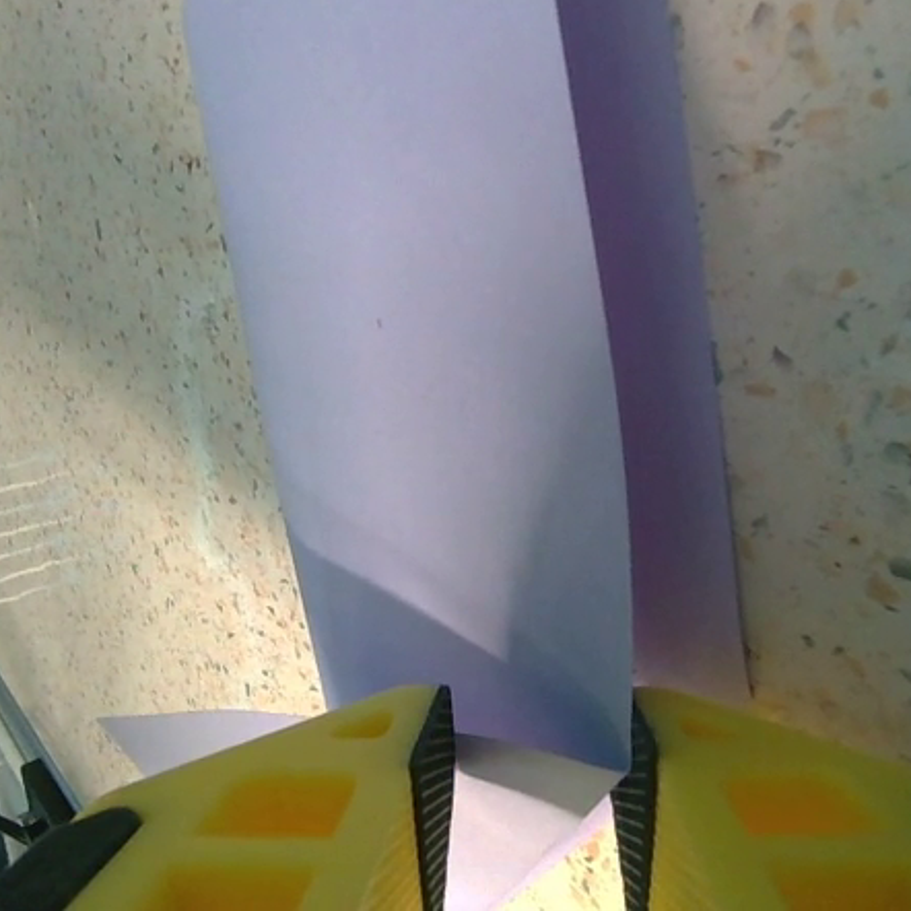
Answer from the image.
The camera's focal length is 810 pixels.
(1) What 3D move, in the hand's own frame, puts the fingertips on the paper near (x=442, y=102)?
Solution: 0.4 inches to the left, then 2.5 inches up, then 1.5 inches forward
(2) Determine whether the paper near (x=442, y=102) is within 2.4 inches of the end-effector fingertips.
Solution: no
